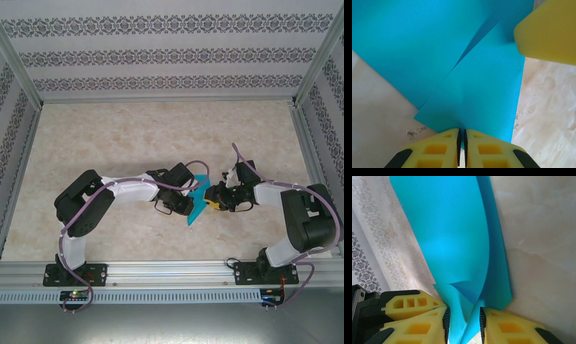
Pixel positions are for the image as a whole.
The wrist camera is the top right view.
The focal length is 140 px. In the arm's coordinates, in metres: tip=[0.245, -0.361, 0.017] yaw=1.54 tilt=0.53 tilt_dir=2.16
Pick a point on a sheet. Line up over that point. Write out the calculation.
Sheet: at (467, 70)
Going straight down, the gripper lands at: (461, 134)
Error right in the image ≈ 0.004 m
Error up in the image ≈ 0.044 m
Image right, in the arm's axes = (cos(yaw), sin(yaw)) = (cos(1.54), sin(1.54)) = (0.031, 1.000)
Image up, in the arm's axes = (-sin(yaw), cos(yaw)) = (-1.000, 0.031)
Move = error right * image right + error up * image up = 0.004 * (0.031, 1.000) + 0.044 * (-1.000, 0.031) = (-0.044, 0.005) m
New position = tip + move = (0.245, -0.361) + (-0.044, 0.005) = (0.201, -0.356) m
Distance to move = sqrt((-0.044)^2 + 0.005^2) = 0.044 m
Lined up to begin with (within 0.02 m)? 0.044 >= 0.02, so no
